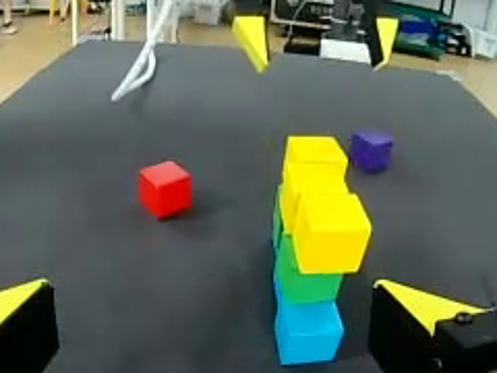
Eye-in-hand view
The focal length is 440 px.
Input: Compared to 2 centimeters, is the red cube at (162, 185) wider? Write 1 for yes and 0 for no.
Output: 1
